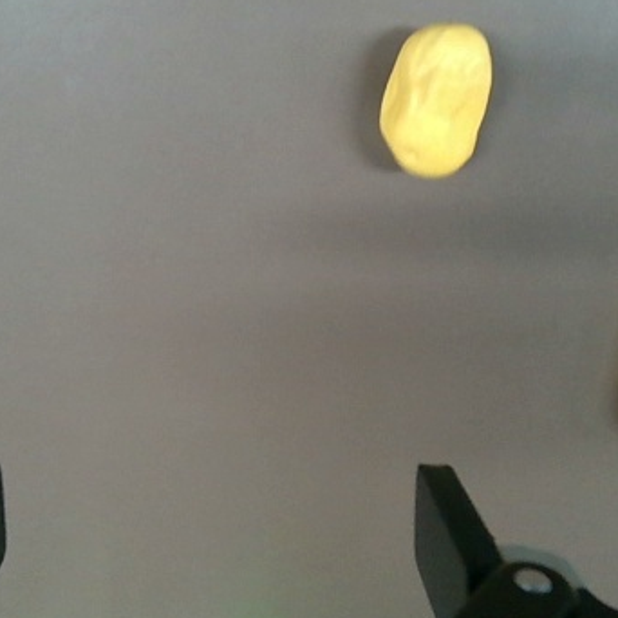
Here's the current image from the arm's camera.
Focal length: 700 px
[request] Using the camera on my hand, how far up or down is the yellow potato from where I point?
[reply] 12.6 cm up
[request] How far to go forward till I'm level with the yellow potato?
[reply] approx. 25.5 cm
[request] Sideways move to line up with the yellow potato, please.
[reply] 11.5 cm to the right
